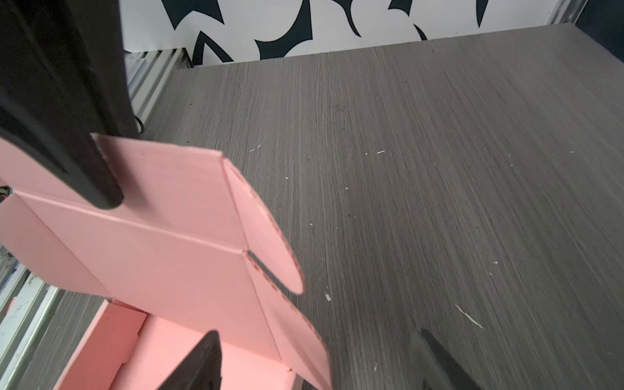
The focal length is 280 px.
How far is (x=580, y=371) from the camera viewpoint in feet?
0.66

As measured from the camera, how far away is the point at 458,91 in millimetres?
395

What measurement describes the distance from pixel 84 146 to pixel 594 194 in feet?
1.34

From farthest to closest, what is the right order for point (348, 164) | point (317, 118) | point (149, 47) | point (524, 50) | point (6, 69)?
point (149, 47), point (524, 50), point (317, 118), point (348, 164), point (6, 69)

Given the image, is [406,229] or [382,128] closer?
[406,229]

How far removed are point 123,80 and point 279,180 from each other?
24.1cm

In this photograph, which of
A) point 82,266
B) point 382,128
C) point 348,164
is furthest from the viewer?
point 382,128

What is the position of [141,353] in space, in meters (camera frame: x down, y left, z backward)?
(0.123, 0.142, -0.241)

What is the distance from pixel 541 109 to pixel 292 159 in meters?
0.33

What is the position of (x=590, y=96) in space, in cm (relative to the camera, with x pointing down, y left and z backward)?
(-12.4, -37.4, -36.1)

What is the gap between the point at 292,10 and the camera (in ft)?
1.67

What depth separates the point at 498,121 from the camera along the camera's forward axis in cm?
35.2

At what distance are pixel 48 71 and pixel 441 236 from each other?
0.940ft

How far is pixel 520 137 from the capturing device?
0.33 m

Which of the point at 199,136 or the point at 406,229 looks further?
the point at 199,136

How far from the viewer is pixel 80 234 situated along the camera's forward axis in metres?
0.15

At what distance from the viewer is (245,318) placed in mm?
145

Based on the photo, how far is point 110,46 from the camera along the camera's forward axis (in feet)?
0.29

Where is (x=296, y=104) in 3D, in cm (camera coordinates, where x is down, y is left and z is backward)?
(-12.9, 2.4, -41.8)

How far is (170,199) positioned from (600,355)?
0.30 m

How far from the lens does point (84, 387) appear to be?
0.21 metres

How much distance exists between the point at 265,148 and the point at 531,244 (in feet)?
1.01

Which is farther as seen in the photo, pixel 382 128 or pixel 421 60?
pixel 421 60
